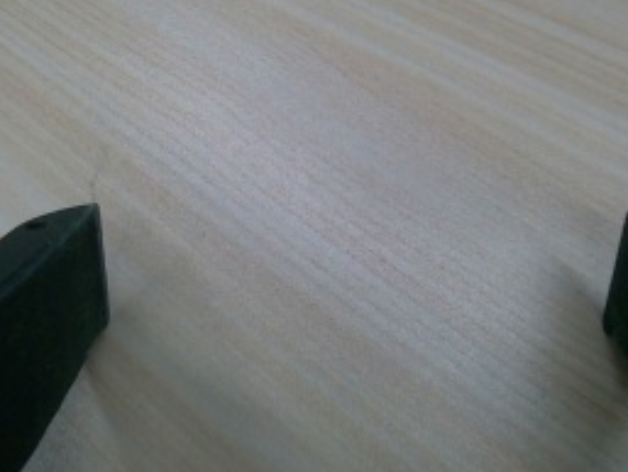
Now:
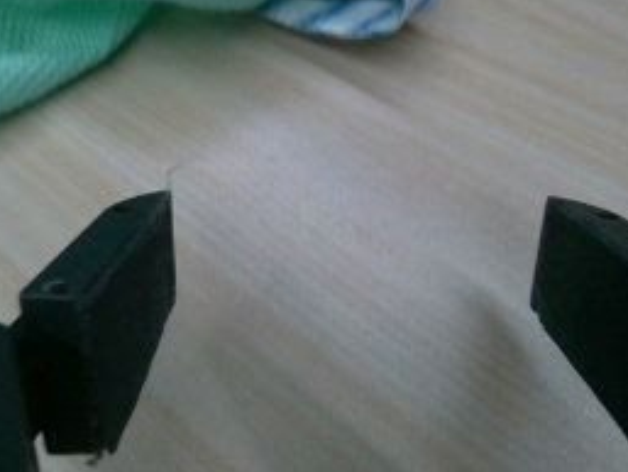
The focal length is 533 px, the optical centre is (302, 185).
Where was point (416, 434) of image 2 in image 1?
[426, 396]
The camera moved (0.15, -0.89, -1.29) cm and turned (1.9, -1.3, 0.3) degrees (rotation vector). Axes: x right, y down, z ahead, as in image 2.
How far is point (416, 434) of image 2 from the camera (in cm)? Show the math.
In image 1: (426, 396)
Lens distortion: small
Without the rotation = (426, 396) rotated by (-1.9, 1.3, -0.3) degrees = (442, 417)
Shift in x = 442 - 416 = 26 px
Pixels from centre = 442 - 302 = 140 px
Depth = (focal length * move right - pixels from centre * move ahead) / shift = (533 * 0.15 - 140 * (-1.29)) / 26 = (79.95 - (-180.6)) / 26 = 260.55 / 26 = 10.0 cm
